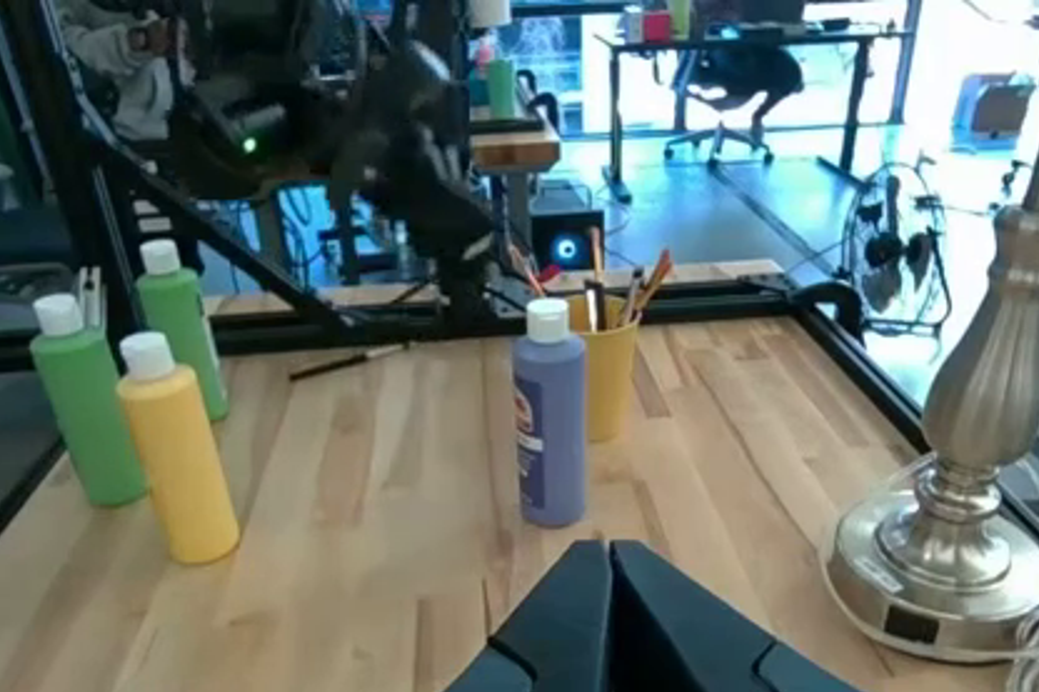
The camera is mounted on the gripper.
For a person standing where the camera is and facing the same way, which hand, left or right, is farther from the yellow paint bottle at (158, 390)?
right

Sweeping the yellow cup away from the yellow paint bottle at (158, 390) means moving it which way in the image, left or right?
right

